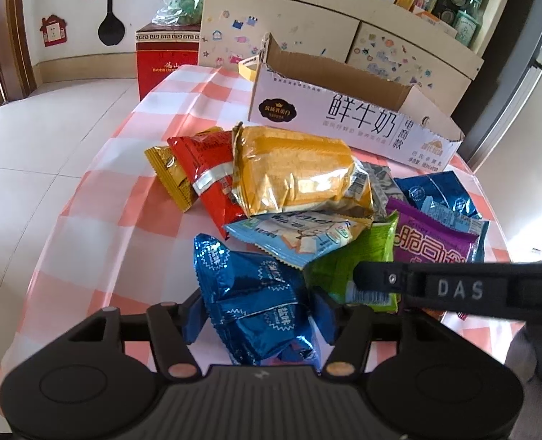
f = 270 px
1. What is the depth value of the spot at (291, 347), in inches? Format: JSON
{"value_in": 4.9}
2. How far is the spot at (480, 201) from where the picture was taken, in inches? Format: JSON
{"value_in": 13.6}
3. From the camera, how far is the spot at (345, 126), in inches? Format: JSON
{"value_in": 11.5}
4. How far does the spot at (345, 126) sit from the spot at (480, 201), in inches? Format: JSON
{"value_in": 10.9}
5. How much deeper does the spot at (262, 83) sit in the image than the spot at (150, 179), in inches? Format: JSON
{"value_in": 1.5}
